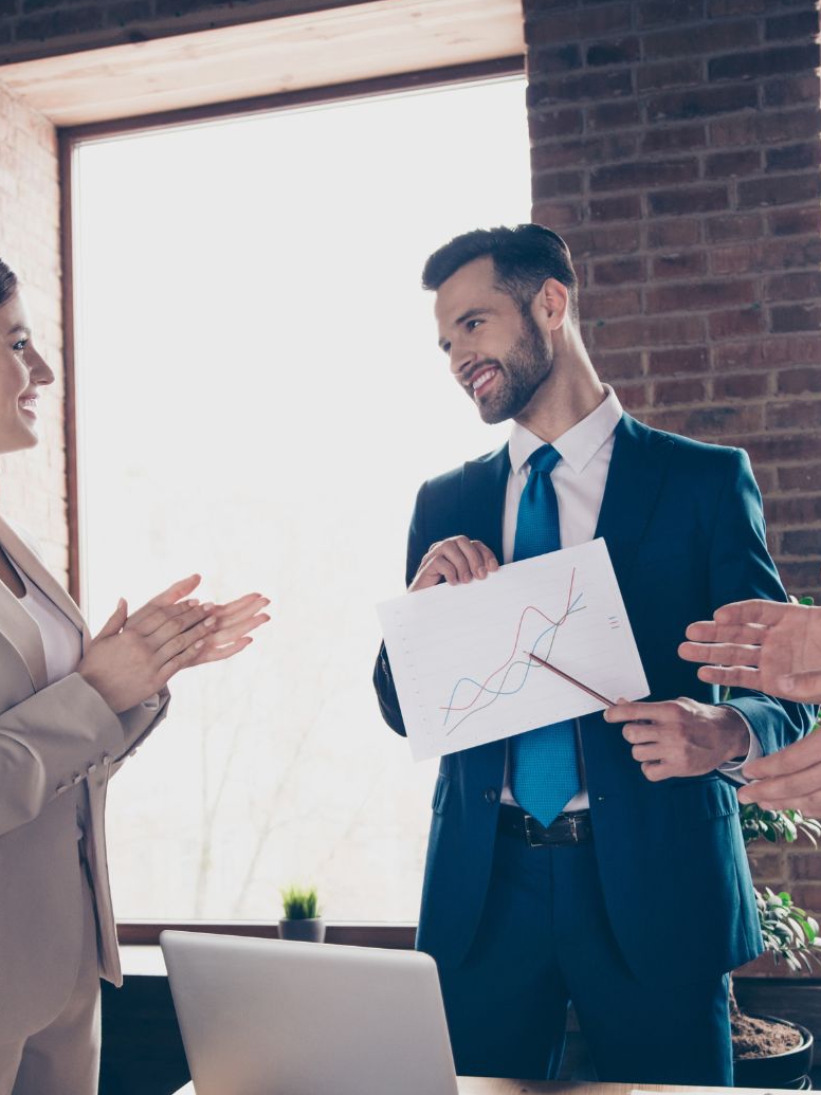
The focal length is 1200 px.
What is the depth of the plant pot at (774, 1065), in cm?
246.5
